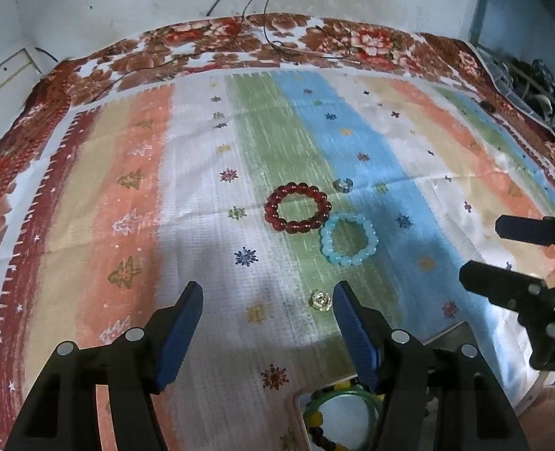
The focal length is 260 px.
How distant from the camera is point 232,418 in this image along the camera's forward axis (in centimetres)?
15.5

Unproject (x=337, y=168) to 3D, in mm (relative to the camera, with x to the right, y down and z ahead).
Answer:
(81, -76, 331)

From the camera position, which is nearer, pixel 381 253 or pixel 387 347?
pixel 387 347

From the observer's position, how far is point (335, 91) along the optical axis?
486mm

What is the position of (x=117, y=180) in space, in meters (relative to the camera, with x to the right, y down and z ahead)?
(-0.223, -0.063, 0.302)

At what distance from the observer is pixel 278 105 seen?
430 mm

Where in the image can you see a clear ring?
[342, 185]

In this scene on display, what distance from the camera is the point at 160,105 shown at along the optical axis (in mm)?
426

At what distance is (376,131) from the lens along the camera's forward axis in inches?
15.48

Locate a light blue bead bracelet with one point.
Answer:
[348, 239]

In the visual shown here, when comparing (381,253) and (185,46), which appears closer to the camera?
(381,253)

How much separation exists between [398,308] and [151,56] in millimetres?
868

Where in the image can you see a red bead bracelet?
[297,208]

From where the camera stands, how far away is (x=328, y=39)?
2.255 feet

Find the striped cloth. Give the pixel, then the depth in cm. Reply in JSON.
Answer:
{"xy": [197, 216], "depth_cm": 27.3}

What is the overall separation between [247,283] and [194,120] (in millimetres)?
305

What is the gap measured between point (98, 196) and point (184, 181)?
13.0cm

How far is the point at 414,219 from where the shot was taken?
28.6 centimetres

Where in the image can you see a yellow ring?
[319,300]

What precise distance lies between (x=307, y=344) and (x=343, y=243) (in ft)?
0.373

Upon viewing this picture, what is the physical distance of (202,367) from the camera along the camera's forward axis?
0.179 metres

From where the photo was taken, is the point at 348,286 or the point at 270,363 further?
the point at 270,363

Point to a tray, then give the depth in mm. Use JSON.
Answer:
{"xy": [301, 425], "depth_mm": 149}
